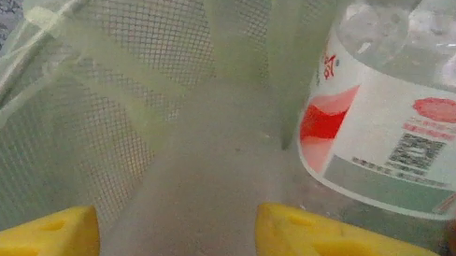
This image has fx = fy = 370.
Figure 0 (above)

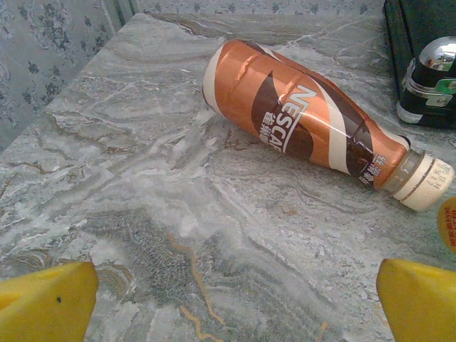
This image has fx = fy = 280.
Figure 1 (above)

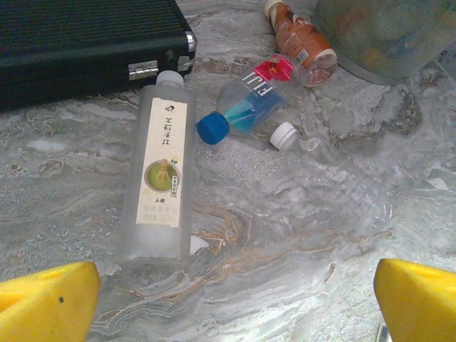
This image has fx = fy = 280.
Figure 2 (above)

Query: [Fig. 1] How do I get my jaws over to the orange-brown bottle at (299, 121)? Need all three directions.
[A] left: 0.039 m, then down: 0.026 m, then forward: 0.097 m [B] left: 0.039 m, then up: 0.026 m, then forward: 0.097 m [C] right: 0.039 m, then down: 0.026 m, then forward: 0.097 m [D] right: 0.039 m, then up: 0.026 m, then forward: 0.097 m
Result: D
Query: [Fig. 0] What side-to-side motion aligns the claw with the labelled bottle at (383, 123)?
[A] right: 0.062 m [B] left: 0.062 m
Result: A
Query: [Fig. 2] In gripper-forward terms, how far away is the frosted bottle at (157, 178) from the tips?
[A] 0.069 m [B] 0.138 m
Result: B
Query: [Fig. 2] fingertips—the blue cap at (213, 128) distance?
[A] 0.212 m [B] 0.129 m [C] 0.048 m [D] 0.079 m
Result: A
